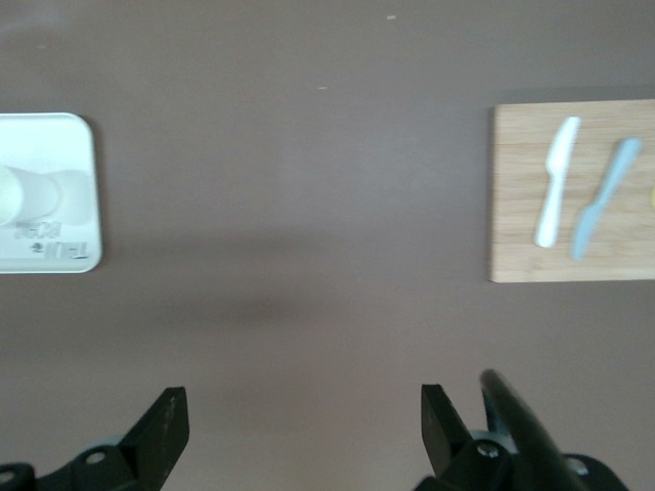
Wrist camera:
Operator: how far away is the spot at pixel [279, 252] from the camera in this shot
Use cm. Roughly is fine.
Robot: about 56 centimetres
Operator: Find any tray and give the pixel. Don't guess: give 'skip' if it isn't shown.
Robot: [62, 142]
